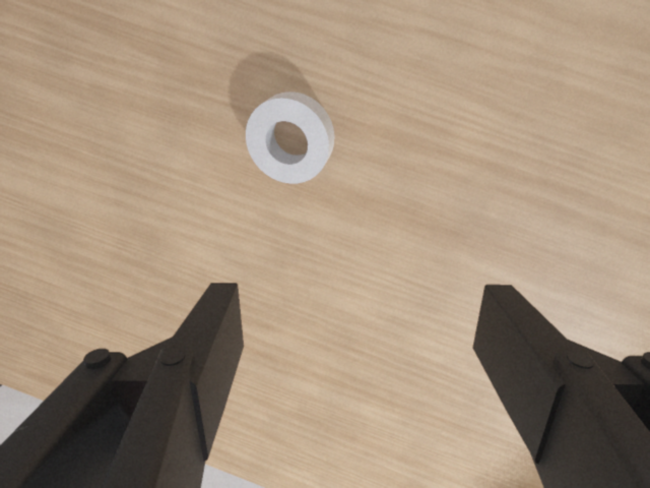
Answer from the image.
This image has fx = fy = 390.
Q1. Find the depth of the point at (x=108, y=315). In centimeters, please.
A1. Approximately 47.8cm.

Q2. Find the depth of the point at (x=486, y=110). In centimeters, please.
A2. Approximately 25.3cm.

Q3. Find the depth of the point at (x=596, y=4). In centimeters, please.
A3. Approximately 21.1cm.

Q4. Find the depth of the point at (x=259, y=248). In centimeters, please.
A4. Approximately 36.2cm.

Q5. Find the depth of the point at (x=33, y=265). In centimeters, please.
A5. Approximately 45.8cm.

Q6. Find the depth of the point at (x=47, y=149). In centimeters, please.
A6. Approximately 35.6cm.

